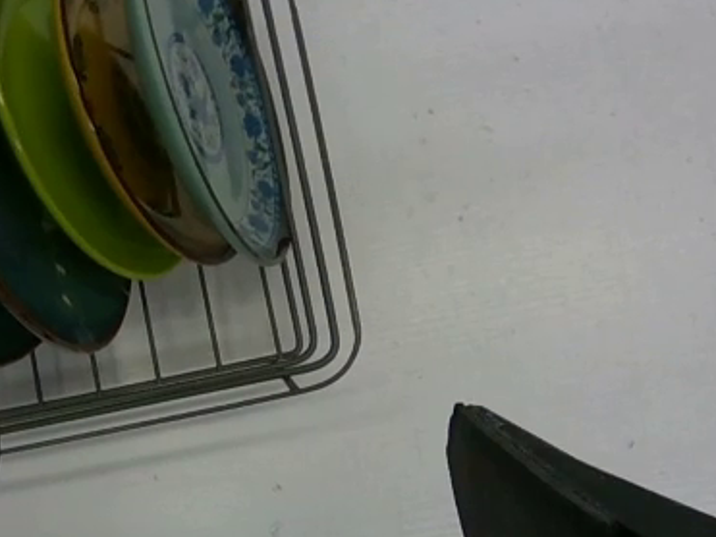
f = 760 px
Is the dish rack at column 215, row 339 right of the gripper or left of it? Left.
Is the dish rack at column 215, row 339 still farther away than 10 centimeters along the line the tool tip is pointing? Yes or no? Yes.
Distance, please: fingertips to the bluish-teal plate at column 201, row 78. 21 centimeters.
